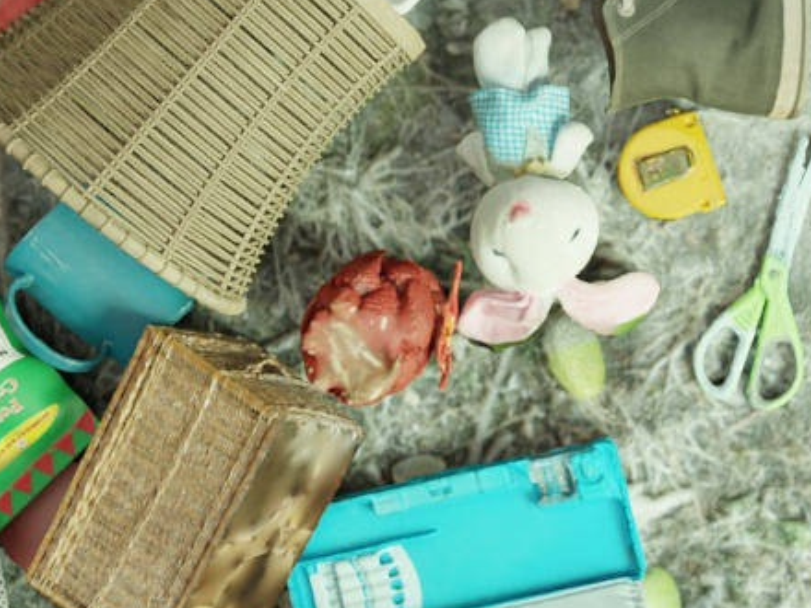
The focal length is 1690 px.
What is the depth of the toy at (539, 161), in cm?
102.0
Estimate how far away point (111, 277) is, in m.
1.038
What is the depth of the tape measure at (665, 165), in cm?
104.0
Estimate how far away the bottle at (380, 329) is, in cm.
103.7
